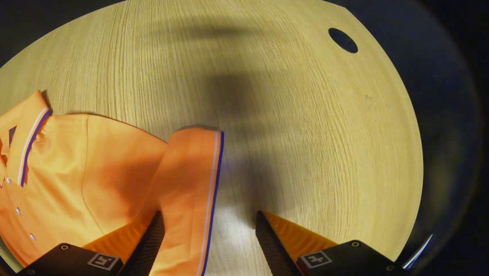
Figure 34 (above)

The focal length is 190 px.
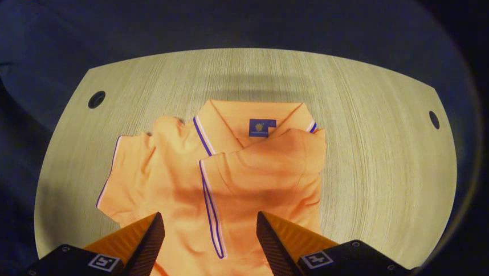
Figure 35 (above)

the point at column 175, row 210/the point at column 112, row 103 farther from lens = The point at column 112, row 103
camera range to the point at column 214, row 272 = 166 mm
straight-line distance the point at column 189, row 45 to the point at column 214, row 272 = 465 mm
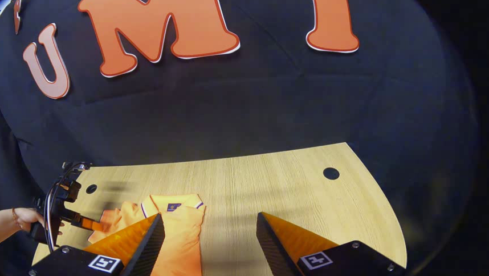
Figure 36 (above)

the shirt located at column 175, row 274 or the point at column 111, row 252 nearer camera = The point at column 111, row 252
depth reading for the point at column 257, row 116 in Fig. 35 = 270 mm
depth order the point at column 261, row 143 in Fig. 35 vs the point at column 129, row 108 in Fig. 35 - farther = The point at column 129, row 108 in Fig. 35
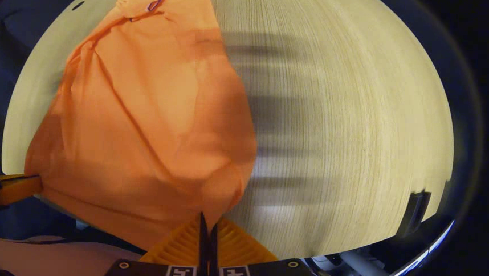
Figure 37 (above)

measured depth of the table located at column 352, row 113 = 175 mm
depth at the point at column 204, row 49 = 173 mm
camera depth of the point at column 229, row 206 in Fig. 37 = 144 mm
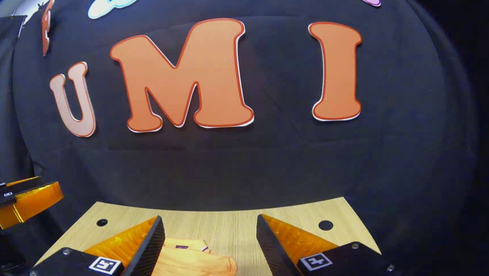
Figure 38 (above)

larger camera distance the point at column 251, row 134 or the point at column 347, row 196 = The point at column 347, row 196
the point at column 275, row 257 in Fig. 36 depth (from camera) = 92 mm
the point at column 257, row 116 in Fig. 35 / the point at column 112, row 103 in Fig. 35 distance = 291 mm
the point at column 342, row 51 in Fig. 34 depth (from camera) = 192 mm
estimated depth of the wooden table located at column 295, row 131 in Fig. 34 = 154 mm
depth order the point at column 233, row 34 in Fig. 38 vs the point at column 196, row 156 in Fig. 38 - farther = The point at column 196, row 156 in Fig. 38
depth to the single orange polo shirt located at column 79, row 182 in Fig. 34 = 105 mm
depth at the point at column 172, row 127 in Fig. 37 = 163 mm
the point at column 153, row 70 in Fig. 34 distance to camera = 138 mm
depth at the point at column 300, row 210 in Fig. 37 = 161 mm
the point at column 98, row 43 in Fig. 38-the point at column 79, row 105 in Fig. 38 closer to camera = The point at column 98, row 43 in Fig. 38
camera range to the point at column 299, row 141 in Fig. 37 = 170 mm
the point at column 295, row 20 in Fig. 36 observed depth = 310 mm
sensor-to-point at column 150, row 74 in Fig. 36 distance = 372 mm
